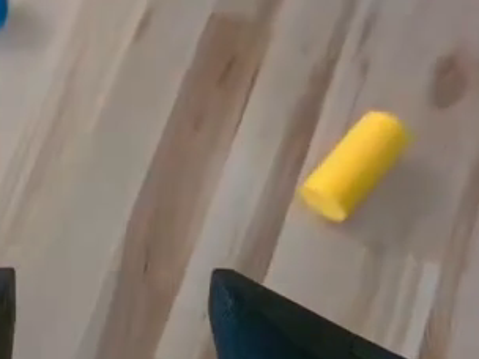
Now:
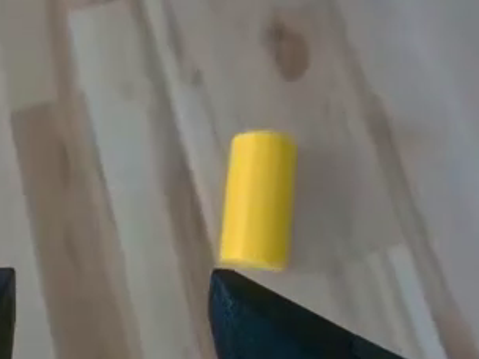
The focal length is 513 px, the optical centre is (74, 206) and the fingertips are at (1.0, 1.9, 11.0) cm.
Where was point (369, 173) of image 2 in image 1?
[448, 203]
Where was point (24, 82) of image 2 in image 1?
out of view
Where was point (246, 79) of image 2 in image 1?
[400, 88]
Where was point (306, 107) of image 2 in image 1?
[432, 133]
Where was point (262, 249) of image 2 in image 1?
[337, 194]
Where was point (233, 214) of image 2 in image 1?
[332, 163]
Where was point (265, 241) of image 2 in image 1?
[343, 189]
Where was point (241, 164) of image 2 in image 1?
[360, 133]
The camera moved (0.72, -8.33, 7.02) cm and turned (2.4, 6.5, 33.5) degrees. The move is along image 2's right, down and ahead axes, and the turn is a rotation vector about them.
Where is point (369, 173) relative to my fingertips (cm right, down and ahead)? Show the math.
Same point in image 1: (448, 203)
Lens distortion: small
Without the rotation = (448, 203) rotated by (-2.4, -6.5, -33.5) degrees = (314, 48)
Disparity in y = 48 - 173 = -125 px
Pixels from centre = 48 - 206 = -158 px
Depth = (focal length * move down - pixels from centre * move ahead) / disparity = (513 * (-8.33) - (-158) * 7.02) / (-125) = (-4273.29 - (-1109.16)) / (-125) = -3164.13 / (-125) = 25.3 cm
Right of the camera ≈ 14.7 cm
Down from the camera ≈ -1.6 cm
From the fingertips = (right, down, depth) - fingertips = (14.7, -1.6, 25.3) - (1.0, 1.9, 11.0) = (13.7, -3.5, 14.3) cm
Would closing now pinch that exact spot? no
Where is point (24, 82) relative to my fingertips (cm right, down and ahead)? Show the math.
Same point in image 1: out of view, so can't triangulate
Depth ≈ 28.6 cm
Right of the camera = (x - centre x) * depth / focal length = (24 - 74) * 28.6 / 513 = -2.8 cm
Down from the camera = (y - centre y) * depth / focal length = (82 - 206) * 28.6 / 513 = -6.9 cm
From the fingertips = (right, down, depth) - fingertips = (-2.8, -6.9, 28.6) - (1.0, 1.9, 11.0) = (-3.8, -8.8, 17.6) cm
Would closing now pinch that exact spot? no
